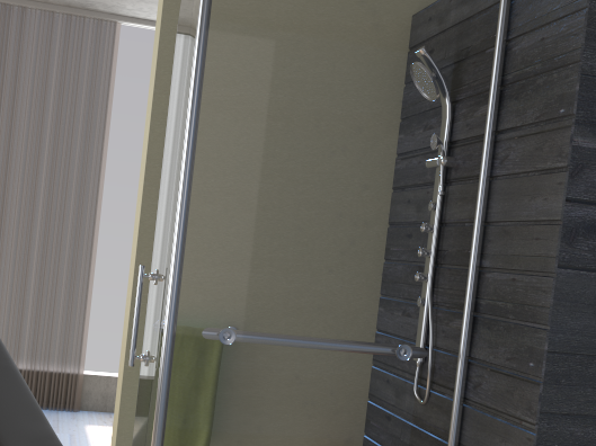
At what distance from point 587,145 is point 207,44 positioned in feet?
3.21

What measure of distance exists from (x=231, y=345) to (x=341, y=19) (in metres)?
0.91

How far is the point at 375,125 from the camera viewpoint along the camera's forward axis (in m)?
2.70

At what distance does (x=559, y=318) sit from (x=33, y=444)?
316cm

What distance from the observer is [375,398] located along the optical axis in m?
2.69

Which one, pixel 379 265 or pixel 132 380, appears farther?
pixel 132 380

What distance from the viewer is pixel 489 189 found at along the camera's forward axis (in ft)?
9.14

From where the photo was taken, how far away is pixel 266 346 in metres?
2.62

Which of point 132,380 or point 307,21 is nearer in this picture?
point 307,21

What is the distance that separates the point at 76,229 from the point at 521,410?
196 inches

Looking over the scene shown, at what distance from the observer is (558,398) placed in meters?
2.36

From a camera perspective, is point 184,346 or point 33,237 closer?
point 184,346

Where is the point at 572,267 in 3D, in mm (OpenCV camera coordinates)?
(655, 106, 2376)

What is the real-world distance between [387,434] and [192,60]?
44.4 inches

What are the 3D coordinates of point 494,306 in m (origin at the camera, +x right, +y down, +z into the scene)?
(0.52, 0.22, 2.66)

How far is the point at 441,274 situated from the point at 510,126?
1.44 feet

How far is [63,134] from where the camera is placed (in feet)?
22.8

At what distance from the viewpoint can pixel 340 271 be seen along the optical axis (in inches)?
105

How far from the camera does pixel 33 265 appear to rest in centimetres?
686

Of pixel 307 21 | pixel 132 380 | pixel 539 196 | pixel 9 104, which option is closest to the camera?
pixel 539 196

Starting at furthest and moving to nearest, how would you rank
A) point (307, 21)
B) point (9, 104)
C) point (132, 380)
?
point (9, 104)
point (132, 380)
point (307, 21)

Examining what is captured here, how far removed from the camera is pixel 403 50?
2719 millimetres

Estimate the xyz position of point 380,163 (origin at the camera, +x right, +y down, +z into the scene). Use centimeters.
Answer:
(22, -16, 270)
